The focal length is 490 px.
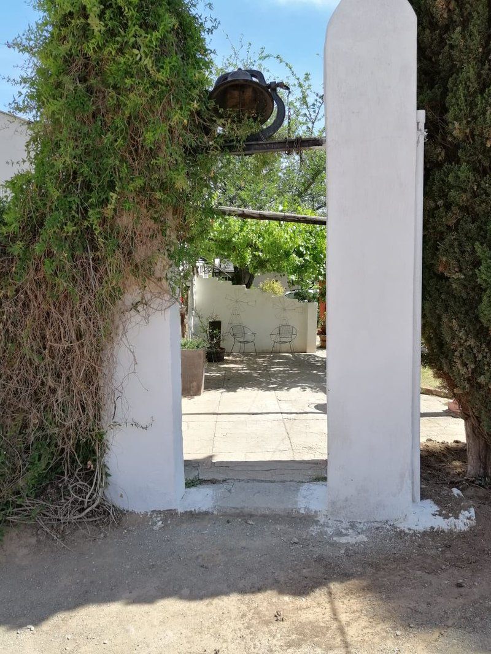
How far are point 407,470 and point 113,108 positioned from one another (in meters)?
3.21

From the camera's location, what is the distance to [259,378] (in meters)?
10.1

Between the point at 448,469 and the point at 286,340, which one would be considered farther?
the point at 286,340

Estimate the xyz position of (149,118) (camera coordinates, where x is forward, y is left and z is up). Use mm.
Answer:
(3193, 626, 1357)

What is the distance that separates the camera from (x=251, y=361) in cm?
1262

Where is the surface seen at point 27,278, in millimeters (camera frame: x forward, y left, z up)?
(3393, 1510, 338)

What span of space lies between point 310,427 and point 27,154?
4.41 m

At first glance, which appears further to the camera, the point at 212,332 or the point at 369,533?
the point at 212,332

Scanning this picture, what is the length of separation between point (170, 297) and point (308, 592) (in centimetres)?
209

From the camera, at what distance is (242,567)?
314 centimetres

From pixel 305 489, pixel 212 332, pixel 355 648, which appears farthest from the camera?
pixel 212 332

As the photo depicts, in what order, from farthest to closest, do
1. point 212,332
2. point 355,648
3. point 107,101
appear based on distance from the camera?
point 212,332 > point 107,101 > point 355,648

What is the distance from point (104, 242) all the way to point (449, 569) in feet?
10.0

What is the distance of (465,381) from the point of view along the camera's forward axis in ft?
12.6

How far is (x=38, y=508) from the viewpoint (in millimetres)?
3496

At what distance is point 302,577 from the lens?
3.02 metres

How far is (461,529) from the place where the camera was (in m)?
3.46

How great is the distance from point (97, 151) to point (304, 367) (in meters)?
8.99

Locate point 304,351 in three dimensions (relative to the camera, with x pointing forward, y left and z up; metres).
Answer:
(14.48, -1.75, -0.73)

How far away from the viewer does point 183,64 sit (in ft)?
10.8

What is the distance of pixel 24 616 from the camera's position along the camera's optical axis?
2752mm

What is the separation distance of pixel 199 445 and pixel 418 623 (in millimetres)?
3207
